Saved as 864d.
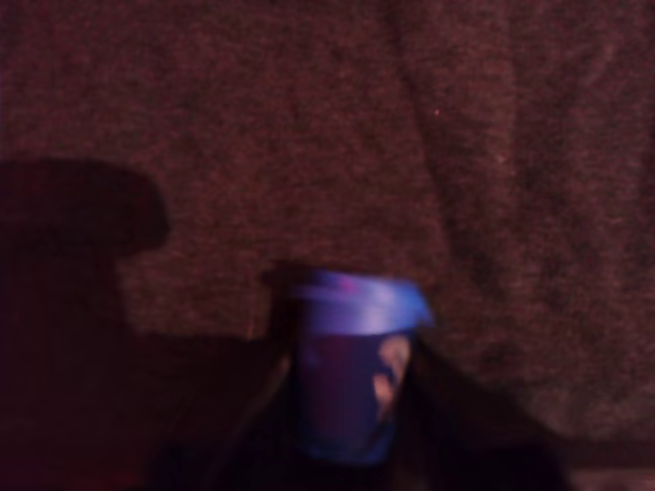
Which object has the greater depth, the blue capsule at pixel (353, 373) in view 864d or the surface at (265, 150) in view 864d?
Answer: Looks like the surface at (265, 150) in view 864d.
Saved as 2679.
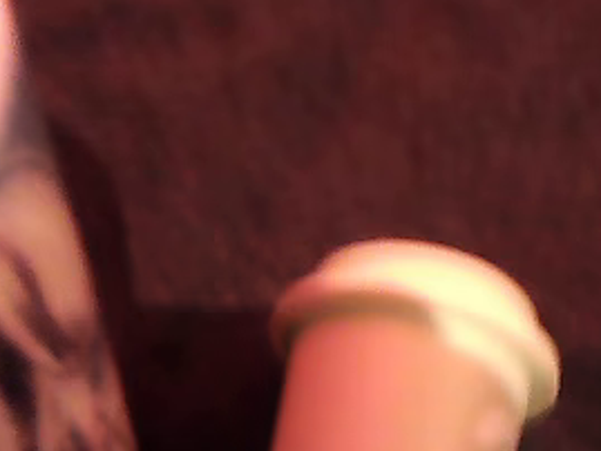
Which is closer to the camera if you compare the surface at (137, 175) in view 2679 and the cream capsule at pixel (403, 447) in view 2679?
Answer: Going with the cream capsule at pixel (403, 447) in view 2679.
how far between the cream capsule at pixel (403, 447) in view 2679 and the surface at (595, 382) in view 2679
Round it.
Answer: Straight line: 4 centimetres.
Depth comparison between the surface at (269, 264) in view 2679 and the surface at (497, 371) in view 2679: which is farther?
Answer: Looks like the surface at (269, 264) in view 2679.
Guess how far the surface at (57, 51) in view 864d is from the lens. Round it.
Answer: Around 15 centimetres.
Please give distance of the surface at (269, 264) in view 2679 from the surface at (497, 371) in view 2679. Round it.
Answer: approx 6 centimetres
